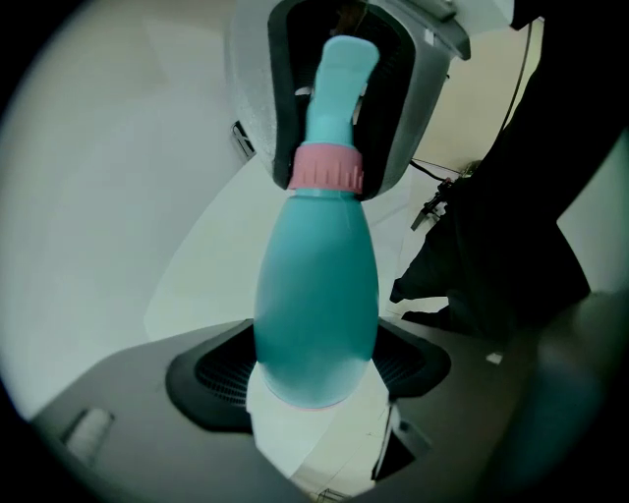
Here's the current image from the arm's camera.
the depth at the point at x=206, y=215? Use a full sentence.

The camera is separated from the point at x=206, y=215 by 43.6 centimetres.

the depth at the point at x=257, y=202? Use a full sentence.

The camera is separated from the point at x=257, y=202 by 39.2 centimetres.

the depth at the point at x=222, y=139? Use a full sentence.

The camera is separated from the point at x=222, y=139 by 90.6 centimetres.

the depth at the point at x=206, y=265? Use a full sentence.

The camera is separated from the point at x=206, y=265 by 33.6 centimetres.

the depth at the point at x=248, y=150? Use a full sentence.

The camera is separated from the point at x=248, y=150 by 109.0 centimetres.

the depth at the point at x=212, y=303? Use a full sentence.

The camera is separated from the point at x=212, y=303 by 28.4 centimetres.

